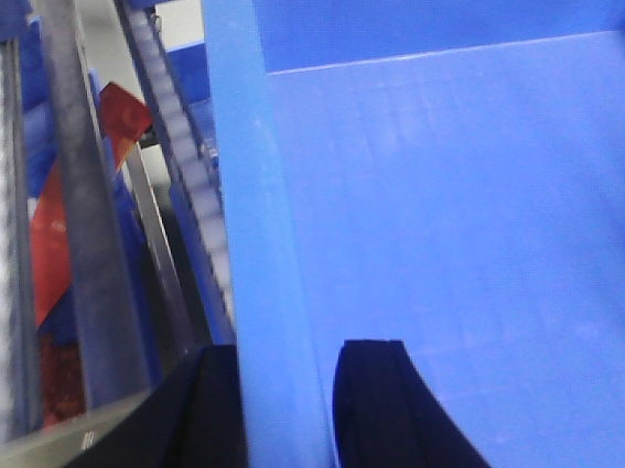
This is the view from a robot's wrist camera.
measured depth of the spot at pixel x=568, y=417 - 25.2 centimetres
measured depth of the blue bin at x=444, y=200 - 29.8 centimetres
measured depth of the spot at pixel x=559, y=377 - 25.5 centimetres
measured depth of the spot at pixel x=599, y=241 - 30.6 centimetres
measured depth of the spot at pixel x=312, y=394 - 10.2 centimetres
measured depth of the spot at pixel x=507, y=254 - 28.4 centimetres
